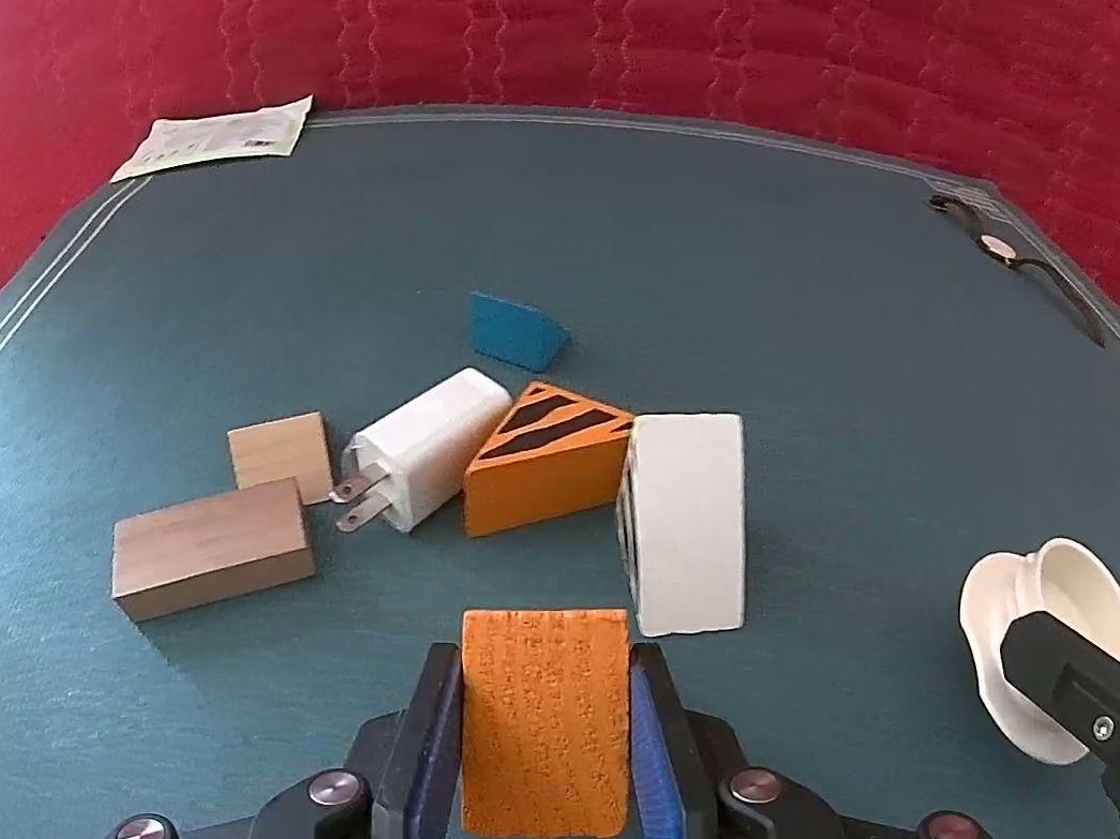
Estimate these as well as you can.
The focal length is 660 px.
Prompt: If the arm carries something sideways from the textured orange rectangular block at 544,677 to the brown wooden rectangular block at 235,542, which direction does it move across the picture, right or left?
A) left
B) right
Response: A

Prompt: Advising a photographer using on-camera flash on two matching objects: which risks being overexposed, the white plug-in charger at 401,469 or the textured orange rectangular block at 544,677?
A) the white plug-in charger
B) the textured orange rectangular block
Response: B

Prompt: If the box drawn around the textured orange rectangular block at 544,677 is expanded until it covers the brown wooden rectangular block at 235,542 too, which vertical edge of the box stays where it was, the left or right one?
A) left
B) right
Response: B

Prompt: Which of the textured orange rectangular block at 544,677 or the white plug-in charger leaves more empty space between itself and the top of the image?
A) the textured orange rectangular block
B) the white plug-in charger
Response: A

